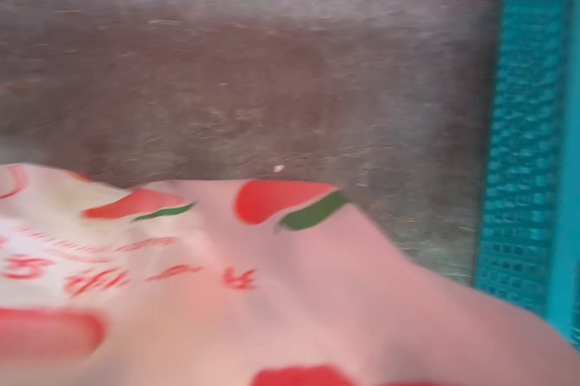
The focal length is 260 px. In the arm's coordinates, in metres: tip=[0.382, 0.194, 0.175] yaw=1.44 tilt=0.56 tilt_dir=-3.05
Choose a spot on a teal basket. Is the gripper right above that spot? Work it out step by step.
Teal basket: at (554, 259)
Spot straight below the gripper: (271, 277)
Gap right in the picture ~ 0.157 m
Gap up in the picture ~ 0.027 m
Picture right, in the arm's axes = (cos(yaw), sin(yaw)) = (cos(1.44), sin(1.44)) = (0.130, 0.991)
Picture up, in the arm's axes = (-sin(yaw), cos(yaw)) = (-0.991, 0.130)
Move = gap right * picture right + gap up * picture up = 0.157 * (0.130, 0.991) + 0.027 * (-0.991, 0.130) = (-0.006, 0.159) m
Target = tip + move = (0.382, 0.194) + (-0.006, 0.159) = (0.376, 0.353) m
Distance to move = sqrt((-0.006)**2 + 0.159**2) = 0.159 m
Lined up (within 0.02 m)? 0.159 >= 0.02, so no
